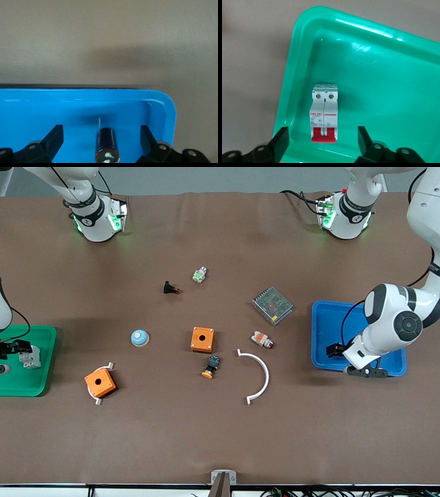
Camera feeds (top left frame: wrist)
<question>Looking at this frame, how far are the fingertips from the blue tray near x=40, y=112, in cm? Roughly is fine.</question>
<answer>9</answer>
